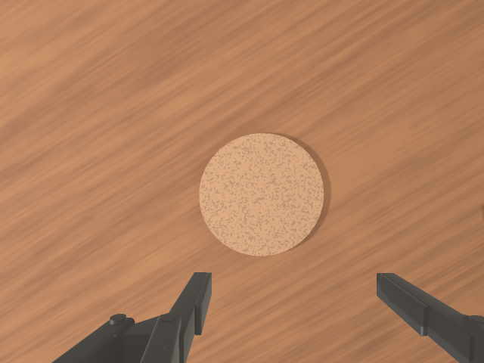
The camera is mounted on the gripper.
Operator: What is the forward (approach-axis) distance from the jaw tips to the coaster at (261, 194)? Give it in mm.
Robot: about 106 mm
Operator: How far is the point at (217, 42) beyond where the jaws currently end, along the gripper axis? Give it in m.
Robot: about 0.095 m
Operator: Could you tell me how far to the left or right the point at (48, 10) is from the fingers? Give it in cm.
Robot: left 16.8 cm
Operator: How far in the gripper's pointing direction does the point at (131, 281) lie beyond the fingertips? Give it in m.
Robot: about 0.116 m
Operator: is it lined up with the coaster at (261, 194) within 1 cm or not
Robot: no
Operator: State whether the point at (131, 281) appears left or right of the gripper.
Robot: left
